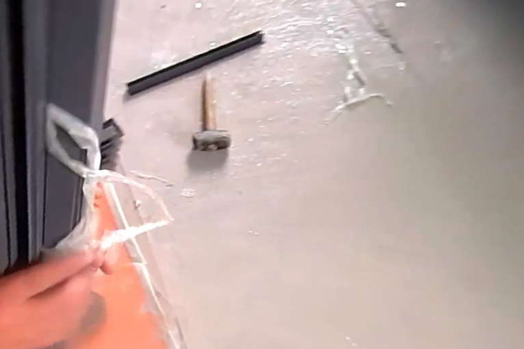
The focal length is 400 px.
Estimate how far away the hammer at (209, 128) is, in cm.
113.1
